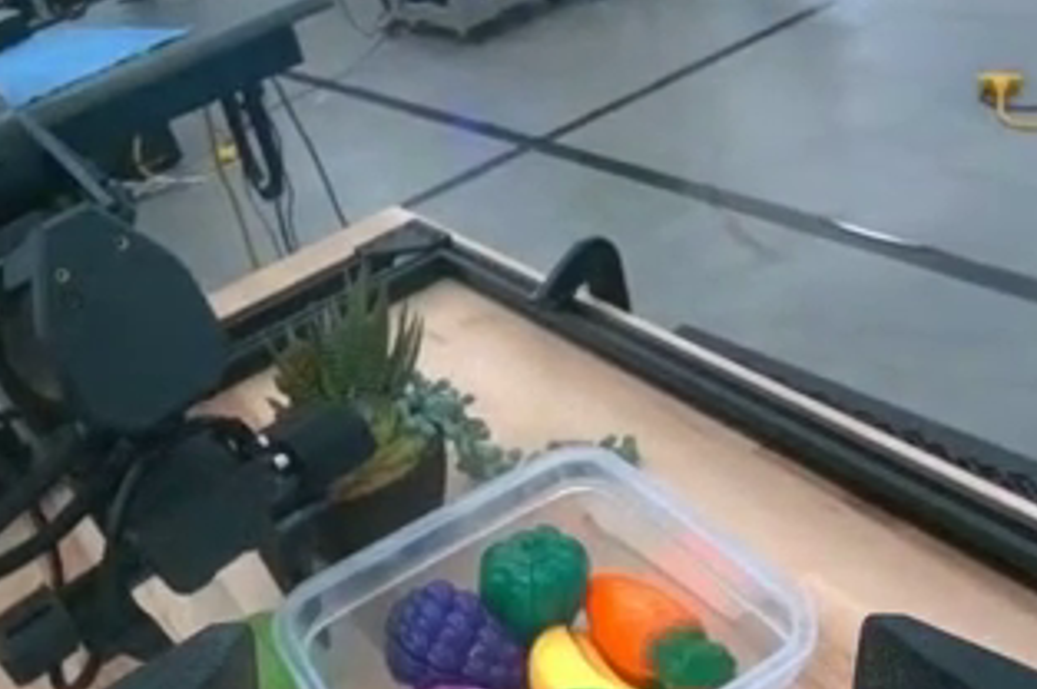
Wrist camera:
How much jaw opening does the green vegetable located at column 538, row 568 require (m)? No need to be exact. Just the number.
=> 0.05
